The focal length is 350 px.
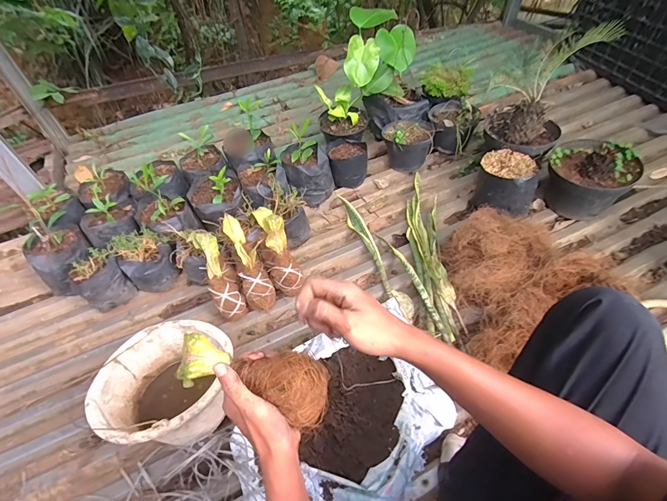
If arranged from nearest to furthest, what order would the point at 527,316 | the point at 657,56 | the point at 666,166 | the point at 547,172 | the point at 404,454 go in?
the point at 404,454
the point at 527,316
the point at 547,172
the point at 666,166
the point at 657,56

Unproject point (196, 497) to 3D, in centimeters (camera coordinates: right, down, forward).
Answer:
(-24.5, 43.9, 63.0)

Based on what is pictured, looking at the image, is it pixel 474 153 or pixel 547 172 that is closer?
pixel 547 172

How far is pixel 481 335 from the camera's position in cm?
74.3

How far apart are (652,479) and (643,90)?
1800 millimetres

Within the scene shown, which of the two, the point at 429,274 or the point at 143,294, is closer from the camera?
the point at 429,274

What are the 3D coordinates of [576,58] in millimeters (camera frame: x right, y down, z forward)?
(1095, -863, 1590)

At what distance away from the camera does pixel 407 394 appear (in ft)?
2.253

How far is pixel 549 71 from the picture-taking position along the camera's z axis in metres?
0.974

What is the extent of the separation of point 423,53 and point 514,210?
1.237 m

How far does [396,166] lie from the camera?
3.888 ft

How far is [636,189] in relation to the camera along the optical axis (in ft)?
3.567

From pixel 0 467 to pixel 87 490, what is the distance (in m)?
0.202

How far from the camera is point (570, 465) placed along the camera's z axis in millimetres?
327

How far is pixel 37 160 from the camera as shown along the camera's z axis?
1423 mm

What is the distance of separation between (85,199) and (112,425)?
69.5 cm

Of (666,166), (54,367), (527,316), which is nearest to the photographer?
(527,316)

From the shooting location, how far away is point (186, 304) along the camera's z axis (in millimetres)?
960

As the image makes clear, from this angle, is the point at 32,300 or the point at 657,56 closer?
the point at 32,300

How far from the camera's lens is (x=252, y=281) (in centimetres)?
88.6

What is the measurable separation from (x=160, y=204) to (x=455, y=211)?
0.857 meters

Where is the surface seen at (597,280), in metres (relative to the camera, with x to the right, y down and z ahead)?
(0.561, 0.063, 0.749)

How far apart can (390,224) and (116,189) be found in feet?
2.756
